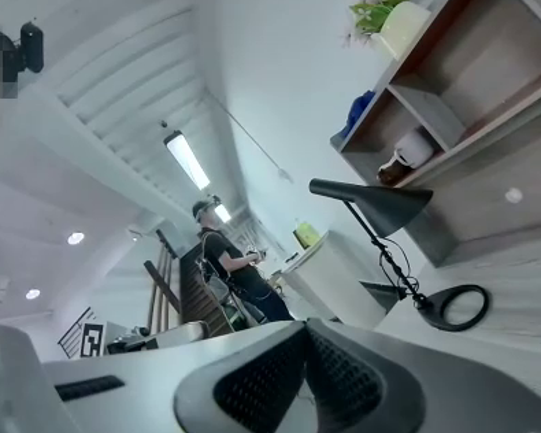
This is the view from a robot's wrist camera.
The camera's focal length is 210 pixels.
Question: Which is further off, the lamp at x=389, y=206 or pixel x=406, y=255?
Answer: Looks like pixel x=406, y=255.

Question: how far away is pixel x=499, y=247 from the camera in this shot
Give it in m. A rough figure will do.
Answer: About 0.37 m from the camera.

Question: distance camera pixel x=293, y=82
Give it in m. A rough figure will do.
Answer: About 0.88 m.

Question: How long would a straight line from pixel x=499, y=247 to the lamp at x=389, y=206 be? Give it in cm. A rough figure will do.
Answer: Roughly 43 cm in a straight line.

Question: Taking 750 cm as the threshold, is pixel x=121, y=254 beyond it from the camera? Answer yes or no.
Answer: No

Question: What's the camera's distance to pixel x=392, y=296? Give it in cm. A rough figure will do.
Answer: 142 cm, roughly.

